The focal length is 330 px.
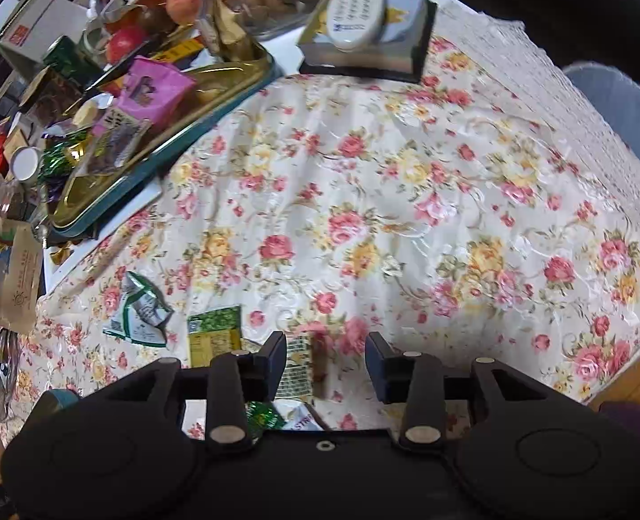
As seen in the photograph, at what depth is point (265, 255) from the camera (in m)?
0.251

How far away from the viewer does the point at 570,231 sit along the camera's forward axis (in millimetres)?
195

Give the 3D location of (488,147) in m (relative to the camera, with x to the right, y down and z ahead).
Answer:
(0.134, -0.089, 0.230)

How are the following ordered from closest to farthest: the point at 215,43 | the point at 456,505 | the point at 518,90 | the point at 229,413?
the point at 456,505 < the point at 229,413 < the point at 518,90 < the point at 215,43

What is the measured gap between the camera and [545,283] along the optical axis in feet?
0.642

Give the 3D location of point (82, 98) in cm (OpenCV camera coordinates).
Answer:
(-28.3, -19.0, 28.5)

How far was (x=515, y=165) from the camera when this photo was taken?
219 mm

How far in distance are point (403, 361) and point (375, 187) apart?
177 mm

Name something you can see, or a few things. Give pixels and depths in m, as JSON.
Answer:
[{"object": "green-patterned packet", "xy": [301, 367], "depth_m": 0.210}, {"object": "remote control", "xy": [355, 5], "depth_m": 0.229}]

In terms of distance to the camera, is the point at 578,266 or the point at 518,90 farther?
the point at 518,90

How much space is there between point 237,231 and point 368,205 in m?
0.108

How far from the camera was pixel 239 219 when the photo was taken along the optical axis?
0.887 ft

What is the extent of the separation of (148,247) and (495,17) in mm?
444

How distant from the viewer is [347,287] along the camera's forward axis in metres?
0.234

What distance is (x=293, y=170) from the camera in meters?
0.260

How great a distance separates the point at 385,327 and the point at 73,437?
0.187 meters

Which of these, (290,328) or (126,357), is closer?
(290,328)

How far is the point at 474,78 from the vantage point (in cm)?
24.7
